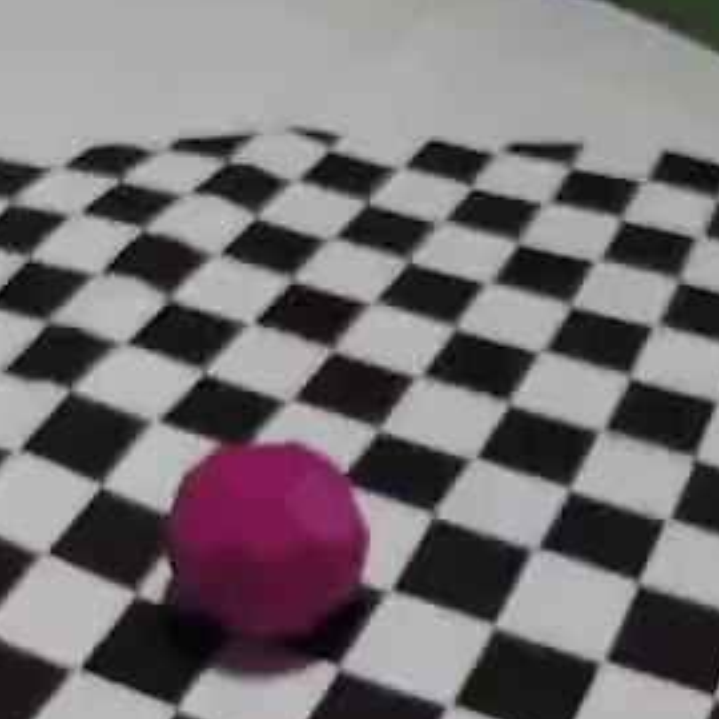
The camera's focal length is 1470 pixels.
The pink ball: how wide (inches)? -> 1.2in, roughly.
